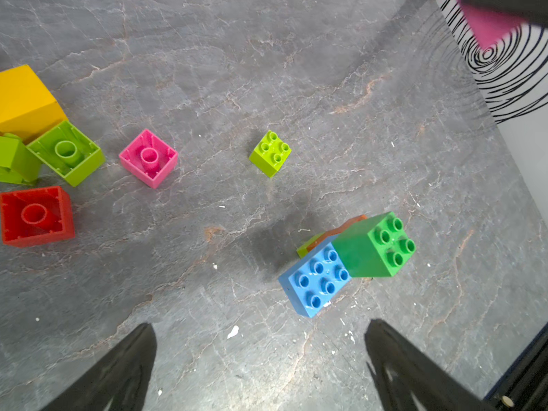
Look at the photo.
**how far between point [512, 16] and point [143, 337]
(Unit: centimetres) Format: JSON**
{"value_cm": 19.0}

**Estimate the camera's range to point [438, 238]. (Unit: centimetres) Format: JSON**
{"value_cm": 34.2}

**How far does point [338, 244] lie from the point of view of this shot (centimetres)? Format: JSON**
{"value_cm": 18.5}

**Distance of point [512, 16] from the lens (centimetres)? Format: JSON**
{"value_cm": 10.1}

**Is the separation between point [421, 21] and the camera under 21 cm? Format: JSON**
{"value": false}

